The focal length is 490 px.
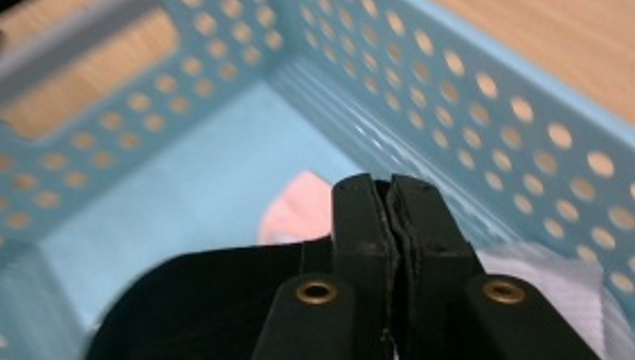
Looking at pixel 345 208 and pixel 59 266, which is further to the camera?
pixel 59 266

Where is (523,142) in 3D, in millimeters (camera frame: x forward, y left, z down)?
(170, -73, -13)

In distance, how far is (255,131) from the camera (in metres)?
0.256

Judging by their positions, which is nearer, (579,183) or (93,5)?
(579,183)

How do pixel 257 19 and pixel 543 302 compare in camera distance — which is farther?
pixel 257 19

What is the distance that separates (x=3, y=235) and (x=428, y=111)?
7.79 inches

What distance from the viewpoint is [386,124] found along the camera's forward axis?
24.2 centimetres

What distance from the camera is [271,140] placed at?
25.2cm

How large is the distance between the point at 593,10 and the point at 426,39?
15.2 centimetres

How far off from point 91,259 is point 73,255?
0.010 m

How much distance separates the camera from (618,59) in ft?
0.820

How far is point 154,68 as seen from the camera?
224 millimetres

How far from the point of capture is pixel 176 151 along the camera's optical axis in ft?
0.839

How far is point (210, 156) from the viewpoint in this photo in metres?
0.252

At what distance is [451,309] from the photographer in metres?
0.076

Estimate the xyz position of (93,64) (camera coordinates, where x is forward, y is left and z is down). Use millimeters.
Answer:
(312, 140, -73)

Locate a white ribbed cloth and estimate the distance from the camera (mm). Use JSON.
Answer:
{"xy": [566, 291], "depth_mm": 166}

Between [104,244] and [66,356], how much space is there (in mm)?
51
